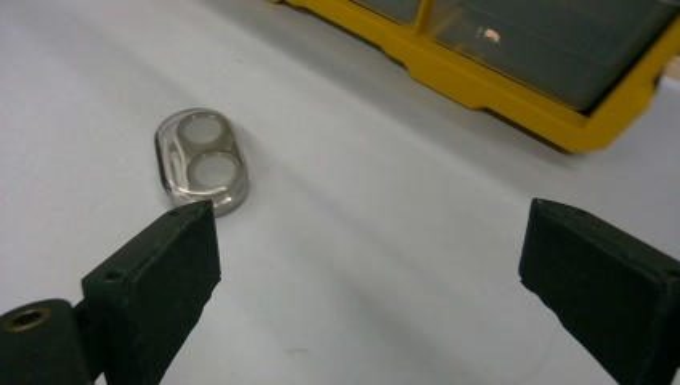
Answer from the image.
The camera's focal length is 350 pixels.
Operator: I want the one farther from the camera, the spot at pixel (x=92, y=130) or the spot at pixel (x=430, y=260).
Robot: When the spot at pixel (x=92, y=130) and the spot at pixel (x=430, y=260) are compared by camera distance, the farther is the spot at pixel (x=92, y=130).
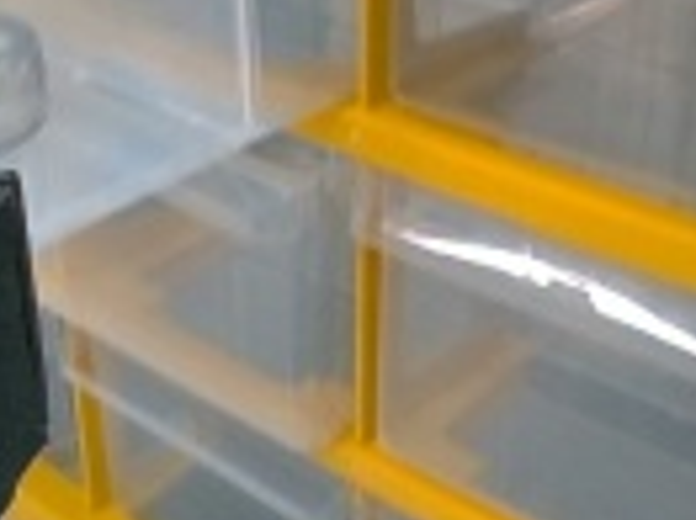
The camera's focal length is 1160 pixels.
Operator: I want the one farther from the camera, the spot at pixel (x=66, y=305) or the spot at pixel (x=427, y=71).
Robot: When the spot at pixel (x=66, y=305) and the spot at pixel (x=427, y=71) are compared by camera distance, the farther is the spot at pixel (x=66, y=305).
